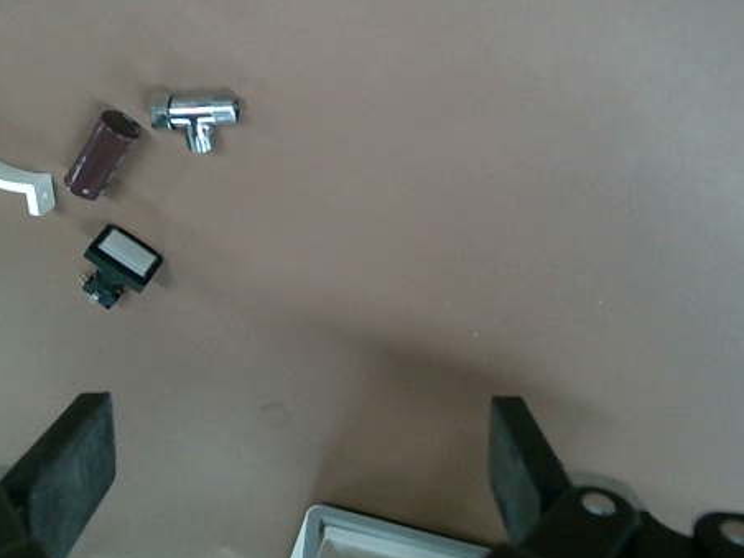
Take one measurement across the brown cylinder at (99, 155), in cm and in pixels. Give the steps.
Real span: about 6.8 cm
Edge pixels: (74, 195), (126, 115)
Apparent span = sqrt((126 - 74)^2 + (195 - 115)^2) = 95 px
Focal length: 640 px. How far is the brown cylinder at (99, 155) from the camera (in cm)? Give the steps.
Distance from the camera = focal length * real span / apparent span = 640 * 6.8 / 95 = 45.8 cm
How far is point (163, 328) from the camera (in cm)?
52.1
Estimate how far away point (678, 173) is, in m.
0.431
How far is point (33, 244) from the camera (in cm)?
50.1
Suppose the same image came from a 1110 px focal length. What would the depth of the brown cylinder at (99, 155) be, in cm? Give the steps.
Distance from the camera = focal length * real span / apparent span = 1110 * 6.8 / 95 = 79.5 cm
